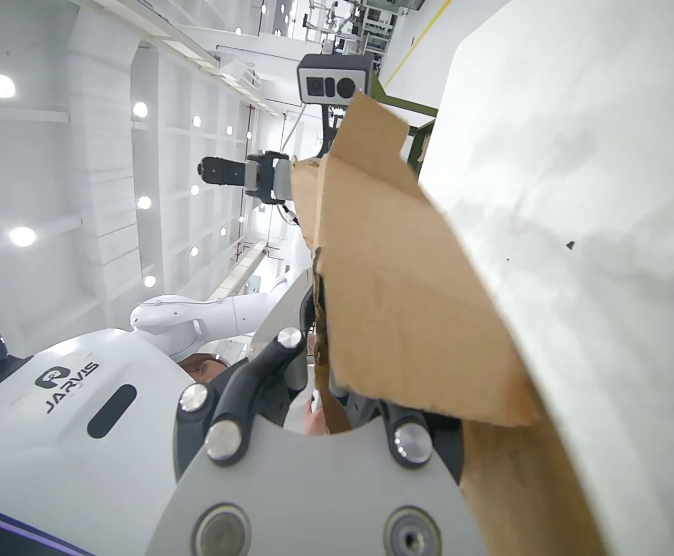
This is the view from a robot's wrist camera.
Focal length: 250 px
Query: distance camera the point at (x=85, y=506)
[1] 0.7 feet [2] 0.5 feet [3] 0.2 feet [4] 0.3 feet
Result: [1]
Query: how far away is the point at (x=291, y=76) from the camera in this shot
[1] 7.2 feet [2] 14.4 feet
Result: [2]
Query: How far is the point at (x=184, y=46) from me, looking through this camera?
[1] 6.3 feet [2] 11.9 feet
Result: [2]
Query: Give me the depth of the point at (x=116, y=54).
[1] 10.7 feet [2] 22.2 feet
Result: [1]
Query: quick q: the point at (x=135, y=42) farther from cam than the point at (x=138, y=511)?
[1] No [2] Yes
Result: [2]
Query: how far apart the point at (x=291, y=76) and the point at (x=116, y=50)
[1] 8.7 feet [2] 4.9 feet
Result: [1]
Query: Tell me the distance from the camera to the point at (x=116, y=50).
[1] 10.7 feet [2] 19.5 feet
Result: [1]
